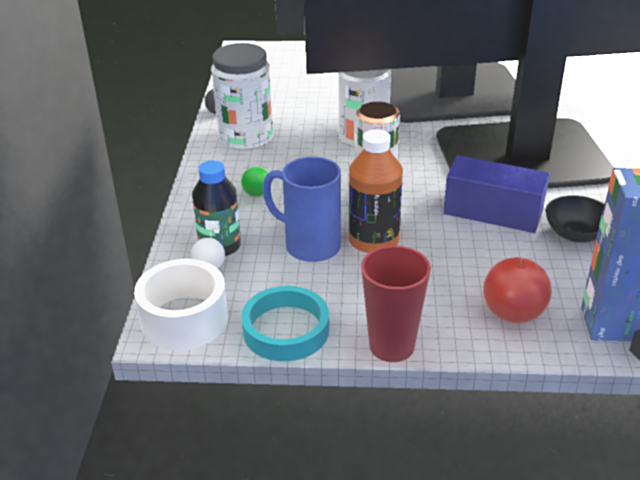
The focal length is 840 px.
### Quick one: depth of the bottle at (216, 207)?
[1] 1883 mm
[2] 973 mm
[2] 973 mm

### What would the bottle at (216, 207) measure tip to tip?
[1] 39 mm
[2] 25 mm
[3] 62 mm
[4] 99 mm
[4] 99 mm

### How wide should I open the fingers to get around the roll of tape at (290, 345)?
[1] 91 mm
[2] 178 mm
[1] 91 mm

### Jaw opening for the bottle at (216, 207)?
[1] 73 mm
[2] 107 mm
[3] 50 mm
[3] 50 mm

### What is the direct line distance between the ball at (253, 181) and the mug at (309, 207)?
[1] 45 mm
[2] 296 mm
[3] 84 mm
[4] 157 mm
[4] 157 mm

